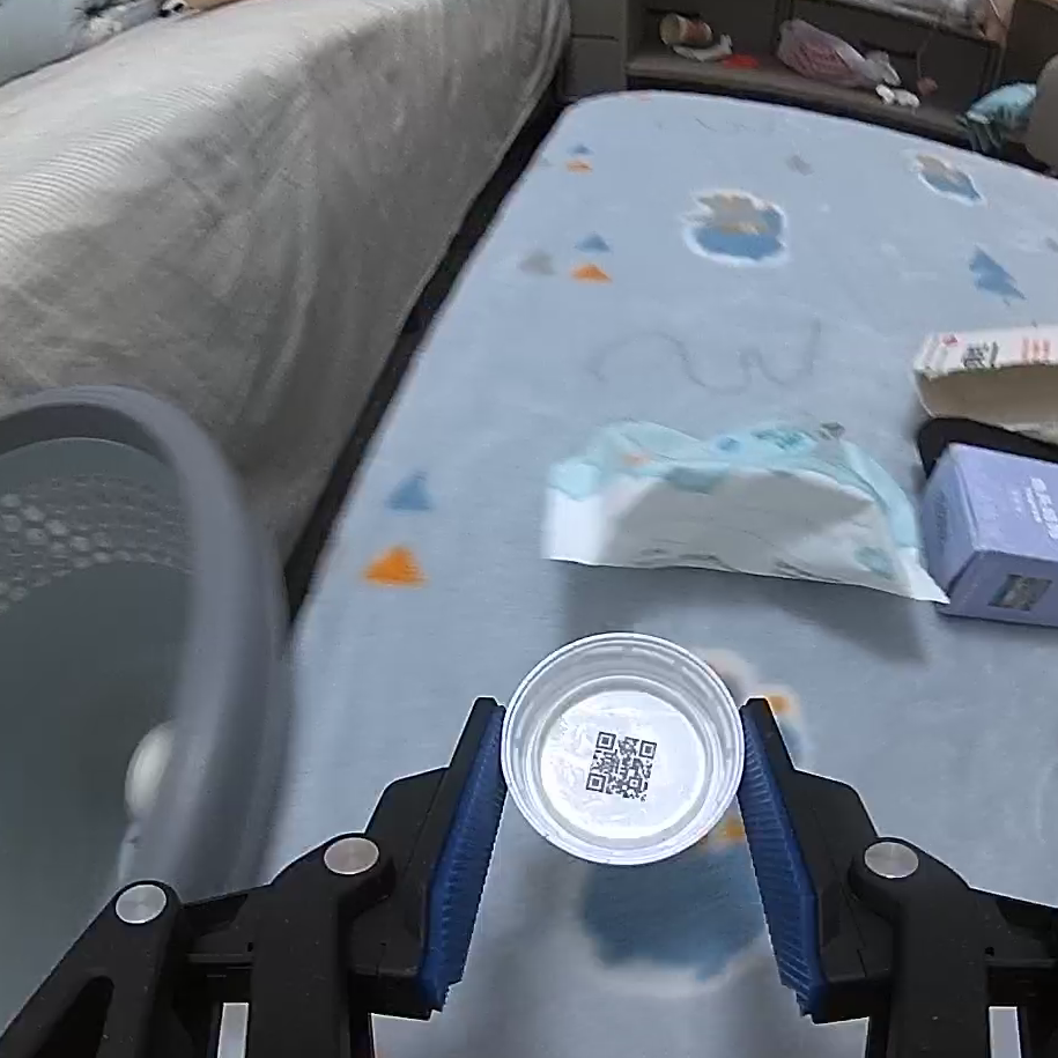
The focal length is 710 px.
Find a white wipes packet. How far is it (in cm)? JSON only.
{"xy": [766, 500], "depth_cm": 17.7}
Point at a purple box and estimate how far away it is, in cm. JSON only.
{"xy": [1022, 541], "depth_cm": 17.9}
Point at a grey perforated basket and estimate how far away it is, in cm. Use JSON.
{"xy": [72, 583], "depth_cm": 26.4}
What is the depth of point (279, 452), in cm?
57.2
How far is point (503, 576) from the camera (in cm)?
20.2
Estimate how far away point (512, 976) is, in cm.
13.7
